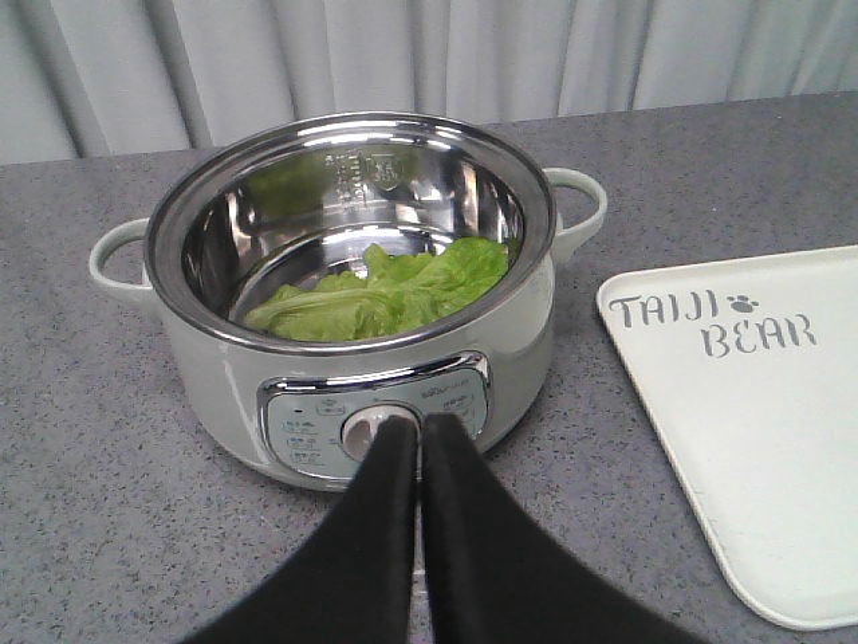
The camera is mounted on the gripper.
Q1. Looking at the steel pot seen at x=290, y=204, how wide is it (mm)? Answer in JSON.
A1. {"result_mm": 249}

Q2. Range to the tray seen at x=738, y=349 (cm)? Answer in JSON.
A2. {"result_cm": 46.4}

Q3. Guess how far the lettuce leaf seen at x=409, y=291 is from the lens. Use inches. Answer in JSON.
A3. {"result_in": 16.4}

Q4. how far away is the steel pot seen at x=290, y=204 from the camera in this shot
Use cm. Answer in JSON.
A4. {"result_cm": 47.5}

